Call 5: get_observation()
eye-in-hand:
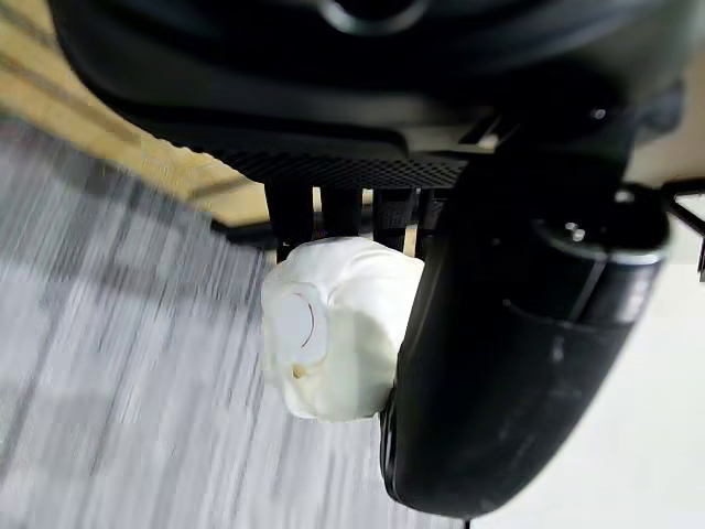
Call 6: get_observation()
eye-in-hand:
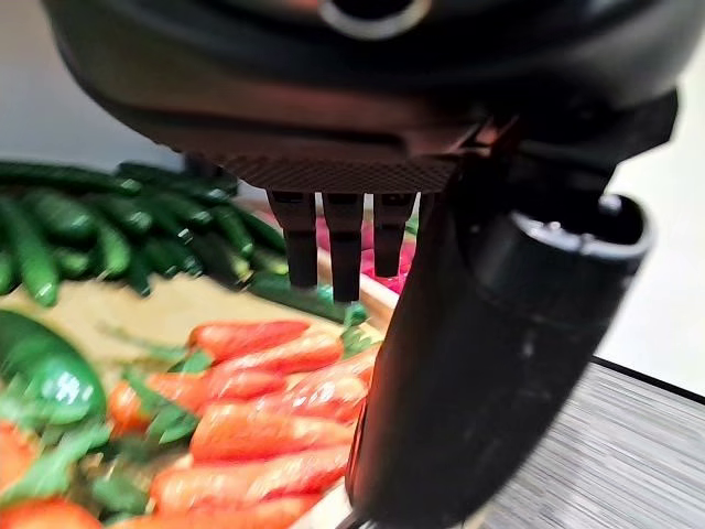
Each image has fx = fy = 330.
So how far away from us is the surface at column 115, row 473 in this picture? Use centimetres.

18.0 cm

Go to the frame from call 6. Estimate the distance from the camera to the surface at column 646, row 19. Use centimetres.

3.8 cm

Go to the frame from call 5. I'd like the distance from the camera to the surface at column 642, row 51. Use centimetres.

3.9 cm

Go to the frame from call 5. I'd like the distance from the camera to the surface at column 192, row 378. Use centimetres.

71.4 cm

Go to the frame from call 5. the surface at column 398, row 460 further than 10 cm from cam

no

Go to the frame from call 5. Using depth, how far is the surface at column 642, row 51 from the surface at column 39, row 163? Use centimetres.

74.6 cm

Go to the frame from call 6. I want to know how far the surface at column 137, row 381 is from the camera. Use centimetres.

21.8 cm

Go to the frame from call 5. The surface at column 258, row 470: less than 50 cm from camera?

no

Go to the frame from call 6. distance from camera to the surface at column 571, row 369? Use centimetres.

5.6 cm

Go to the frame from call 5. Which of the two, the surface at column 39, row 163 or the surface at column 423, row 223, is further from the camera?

the surface at column 39, row 163

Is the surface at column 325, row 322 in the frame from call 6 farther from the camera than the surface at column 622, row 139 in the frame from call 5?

yes

